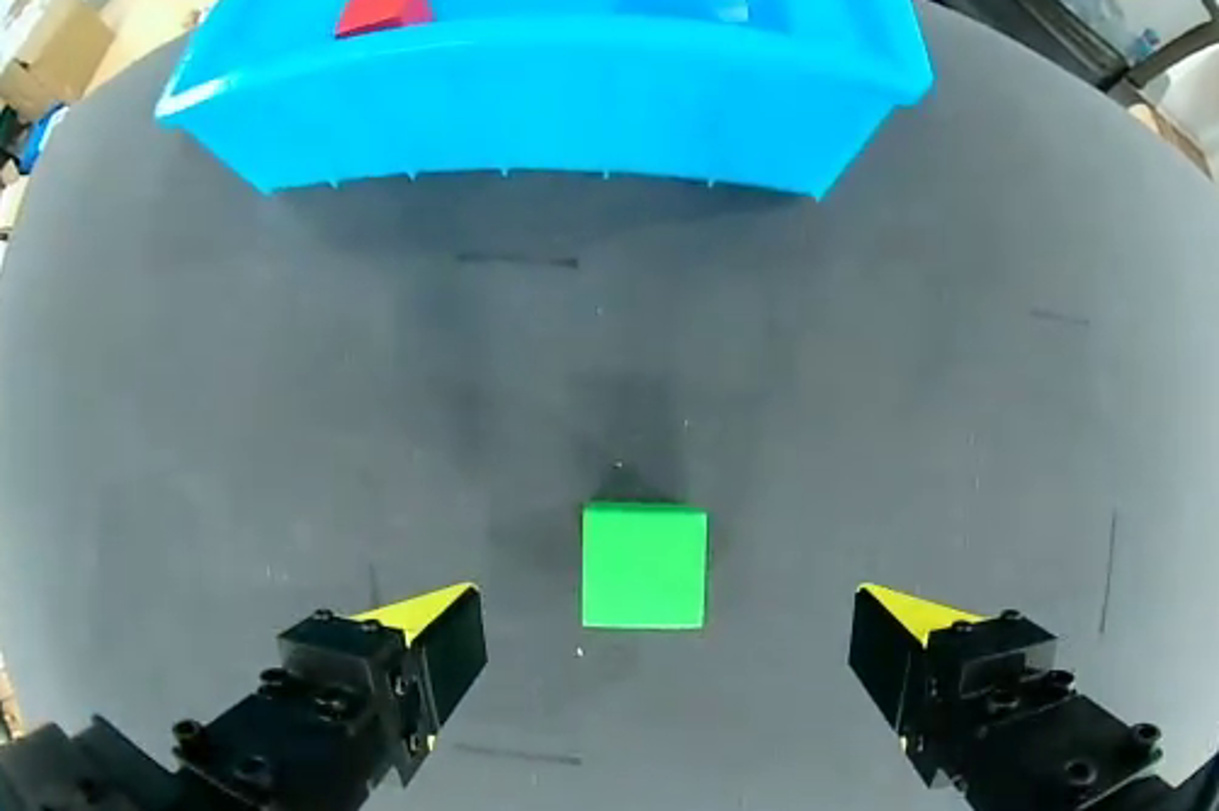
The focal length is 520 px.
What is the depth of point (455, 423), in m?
0.138
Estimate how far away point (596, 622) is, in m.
0.112
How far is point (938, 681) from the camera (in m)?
0.070
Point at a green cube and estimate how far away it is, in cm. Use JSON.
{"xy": [642, 566], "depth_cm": 11.4}
